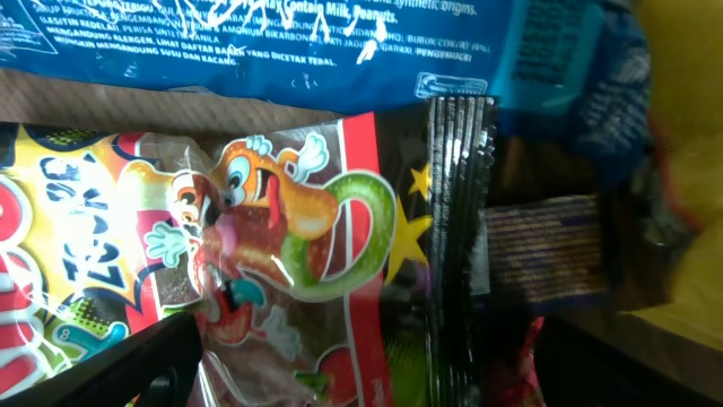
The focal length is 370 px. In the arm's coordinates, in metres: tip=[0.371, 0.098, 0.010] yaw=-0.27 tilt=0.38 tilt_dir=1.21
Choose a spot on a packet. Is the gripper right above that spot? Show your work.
Packet: pixel (322, 277)
Spot straight below the gripper: (360, 333)
Error right in the image ~ -0.009 m
Error up in the image ~ 0.019 m
Image right, in the arm's axes = (cos(yaw), sin(yaw)) = (cos(-0.27), sin(-0.27)) = (0.964, -0.267)
Image up, in the arm's axes = (-sin(yaw), cos(yaw)) = (0.267, 0.964)
Move = error right * image right + error up * image up = -0.009 * (0.964, -0.267) + 0.019 * (0.267, 0.964) = (-0.004, 0.021) m
Target = tip + move = (0.371, 0.098) + (-0.004, 0.021) = (0.367, 0.119) m
Length of the move = sqrt((-0.004)**2 + 0.021**2) = 0.021 m
Lined up (within 0.02 m)? 0.021 >= 0.02, so no
